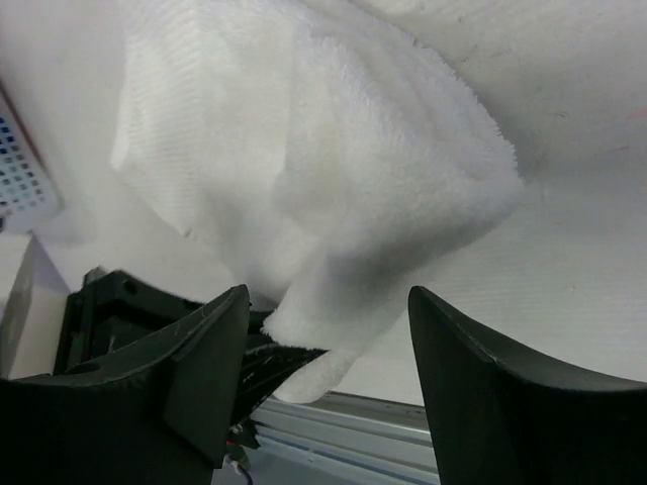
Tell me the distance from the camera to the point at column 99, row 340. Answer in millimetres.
In this image, the depth of the point at column 99, row 340 is roughly 166mm.
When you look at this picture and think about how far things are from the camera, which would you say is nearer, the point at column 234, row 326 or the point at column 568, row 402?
Between the point at column 234, row 326 and the point at column 568, row 402, the one that comes first in depth is the point at column 568, row 402.
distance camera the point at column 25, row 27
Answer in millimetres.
The camera is separated from the point at column 25, row 27 by 361mm.
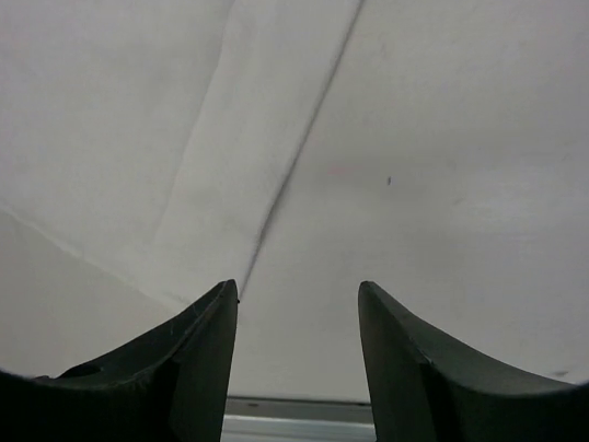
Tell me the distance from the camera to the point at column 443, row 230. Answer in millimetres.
In this image, the depth of the point at column 443, row 230 is roughly 266mm.
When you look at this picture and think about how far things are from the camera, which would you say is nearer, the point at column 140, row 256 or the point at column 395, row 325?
Between the point at column 140, row 256 and the point at column 395, row 325, the one that comes first in depth is the point at column 395, row 325.
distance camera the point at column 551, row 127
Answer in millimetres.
The camera is separated from the point at column 551, row 127 by 237mm.
